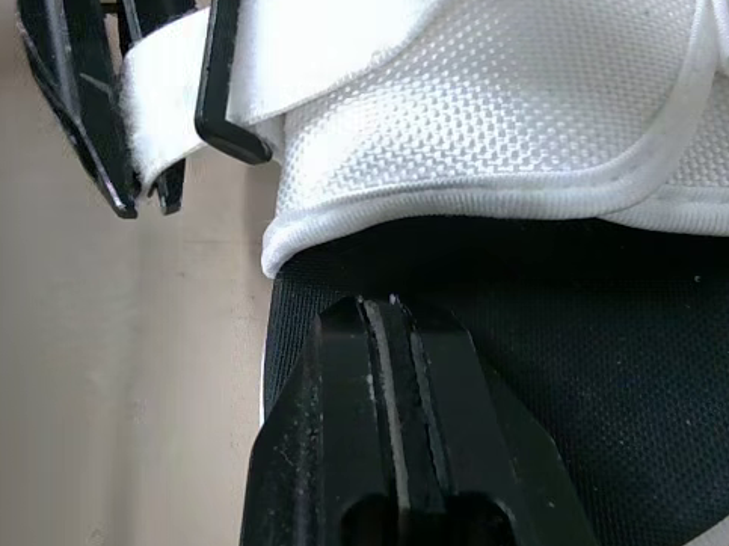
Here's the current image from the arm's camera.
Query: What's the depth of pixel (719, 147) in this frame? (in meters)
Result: It's roughly 0.090 meters from the lens.
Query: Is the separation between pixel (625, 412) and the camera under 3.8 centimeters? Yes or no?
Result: no
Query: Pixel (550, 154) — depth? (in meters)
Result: Close to 0.081 meters.
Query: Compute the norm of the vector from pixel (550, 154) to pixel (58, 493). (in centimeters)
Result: I get 11.0 centimeters.
